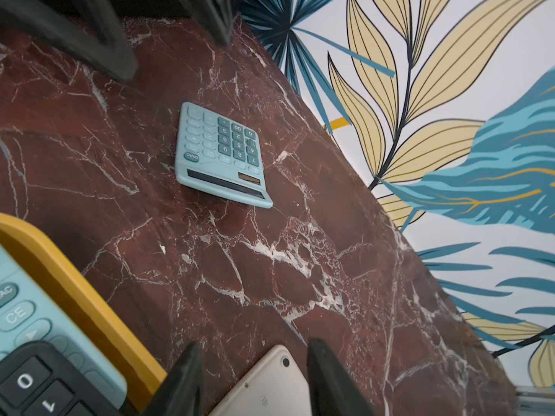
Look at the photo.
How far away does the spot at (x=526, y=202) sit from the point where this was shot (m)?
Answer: 0.470 metres
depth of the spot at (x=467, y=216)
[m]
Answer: 0.523 metres
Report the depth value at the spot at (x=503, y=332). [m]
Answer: 0.586 metres
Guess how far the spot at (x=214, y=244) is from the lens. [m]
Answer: 0.296 metres
